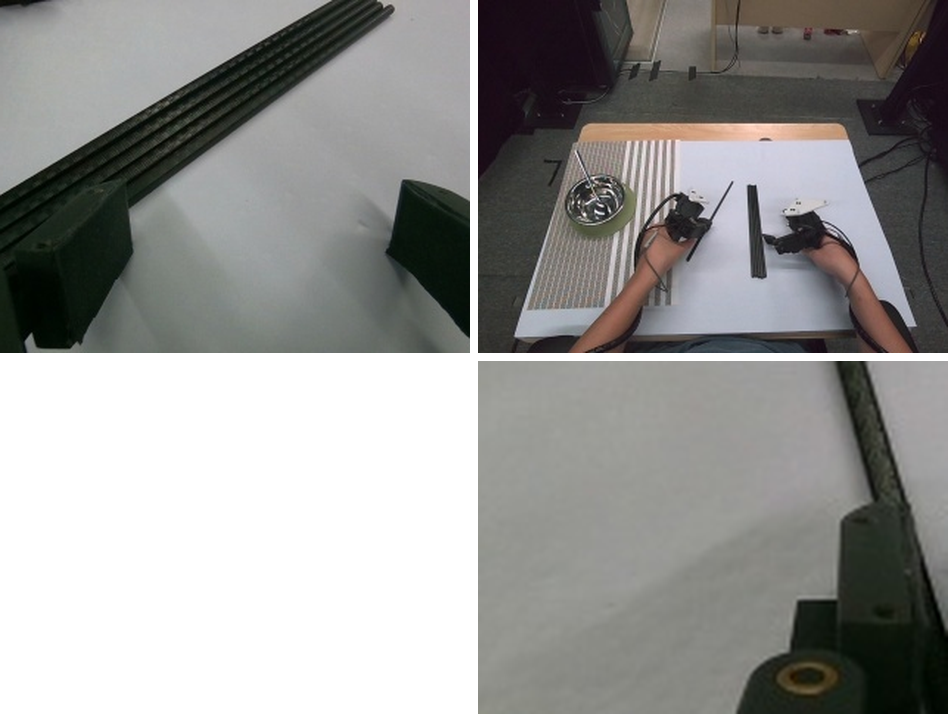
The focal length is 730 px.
Depth estimate for the single black rod located at 845,372, please. I need it in inches. Roughly is fine.
5 inches.

Does the point at 943,537 appear closer to the camera than the white table cover located at 486,372 in this picture? Write 1 for yes and 0 for no.
1

I want to know how far the point at 902,450 is from the camera. I need it in inches. Roughly is fine.
5 inches.

How much distance separates the camera from the point at 549,671? I need it in inches. Roughly is fine.
4 inches.

